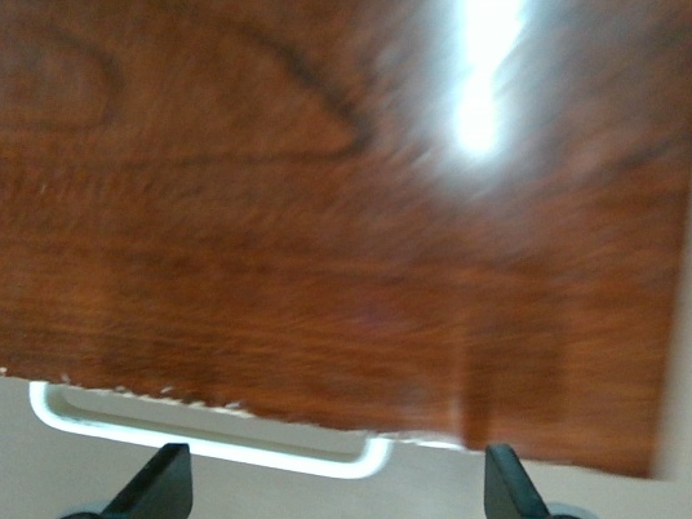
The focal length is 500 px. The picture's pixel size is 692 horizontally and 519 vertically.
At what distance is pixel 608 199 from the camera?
0.164 m

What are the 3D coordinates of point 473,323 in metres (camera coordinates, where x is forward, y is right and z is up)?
(0.165, 0.043, -0.021)

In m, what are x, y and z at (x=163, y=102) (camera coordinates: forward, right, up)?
(0.179, -0.063, 0.055)

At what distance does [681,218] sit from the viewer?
0.161 metres

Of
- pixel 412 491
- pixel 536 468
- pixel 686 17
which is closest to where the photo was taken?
pixel 686 17

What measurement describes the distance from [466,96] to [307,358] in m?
0.104

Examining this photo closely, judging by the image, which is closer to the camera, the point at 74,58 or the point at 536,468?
the point at 74,58

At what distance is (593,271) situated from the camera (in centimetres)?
16.2

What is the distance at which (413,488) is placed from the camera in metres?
0.365

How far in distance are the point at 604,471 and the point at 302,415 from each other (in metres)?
0.102

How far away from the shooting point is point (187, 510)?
5.84 inches

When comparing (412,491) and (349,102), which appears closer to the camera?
(349,102)

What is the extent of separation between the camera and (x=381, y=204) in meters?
0.170

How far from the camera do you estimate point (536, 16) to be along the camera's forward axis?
0.171 meters

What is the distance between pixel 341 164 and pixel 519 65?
0.228ft

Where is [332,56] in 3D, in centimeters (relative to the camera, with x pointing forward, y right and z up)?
(17.5, -0.4, 7.0)

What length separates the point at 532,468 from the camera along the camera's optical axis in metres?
0.321

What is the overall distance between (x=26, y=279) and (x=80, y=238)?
2.4 cm

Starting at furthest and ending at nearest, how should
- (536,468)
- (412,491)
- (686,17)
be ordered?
(412,491) > (536,468) > (686,17)

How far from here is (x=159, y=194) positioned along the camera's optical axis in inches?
6.96

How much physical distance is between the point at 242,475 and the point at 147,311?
0.249 meters

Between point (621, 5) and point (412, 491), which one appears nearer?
point (621, 5)

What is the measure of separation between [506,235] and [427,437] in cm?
7.2
